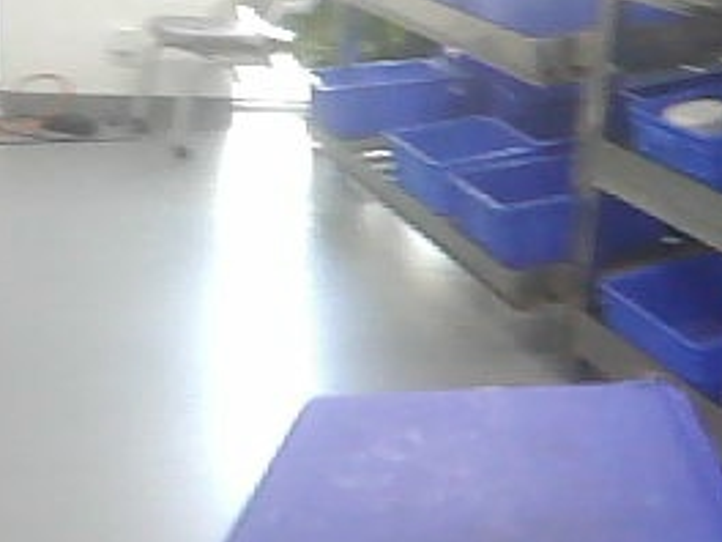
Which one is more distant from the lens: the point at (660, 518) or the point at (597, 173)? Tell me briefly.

It would be the point at (597, 173).

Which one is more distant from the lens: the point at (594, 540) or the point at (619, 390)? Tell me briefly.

It would be the point at (619, 390).

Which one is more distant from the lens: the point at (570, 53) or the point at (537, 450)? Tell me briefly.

It would be the point at (570, 53).

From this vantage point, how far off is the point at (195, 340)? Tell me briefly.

Maybe 323.3 cm.

